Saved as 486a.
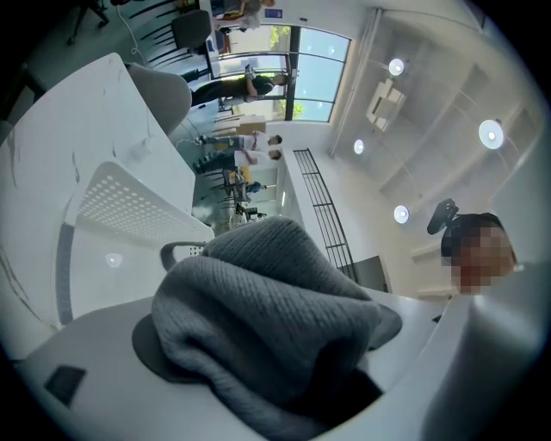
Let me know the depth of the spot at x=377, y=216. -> 4.39 meters
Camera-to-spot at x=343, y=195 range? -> 4.77 meters
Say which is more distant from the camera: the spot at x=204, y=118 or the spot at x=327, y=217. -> The spot at x=327, y=217
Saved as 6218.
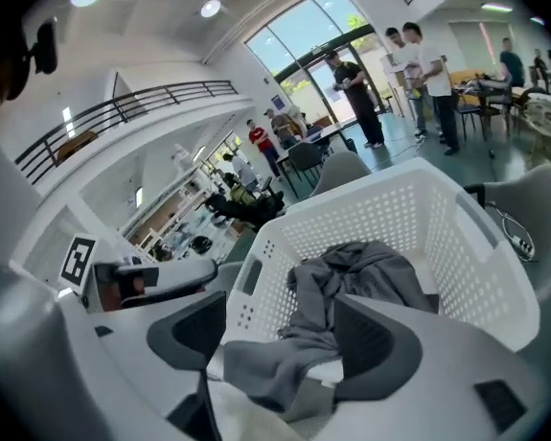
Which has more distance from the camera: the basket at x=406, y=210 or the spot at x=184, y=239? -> The spot at x=184, y=239
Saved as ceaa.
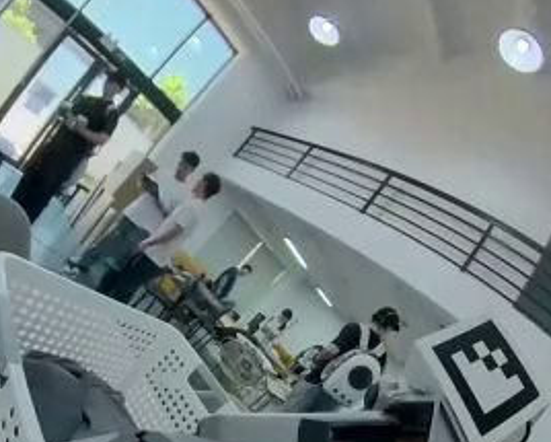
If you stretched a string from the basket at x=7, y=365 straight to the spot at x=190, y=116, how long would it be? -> 5.88 meters
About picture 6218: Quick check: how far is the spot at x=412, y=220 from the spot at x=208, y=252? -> 2.84 meters
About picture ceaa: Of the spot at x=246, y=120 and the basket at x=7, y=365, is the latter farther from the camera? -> No
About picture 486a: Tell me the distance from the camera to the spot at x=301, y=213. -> 4.48 meters
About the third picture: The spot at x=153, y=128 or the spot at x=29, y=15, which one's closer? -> The spot at x=29, y=15
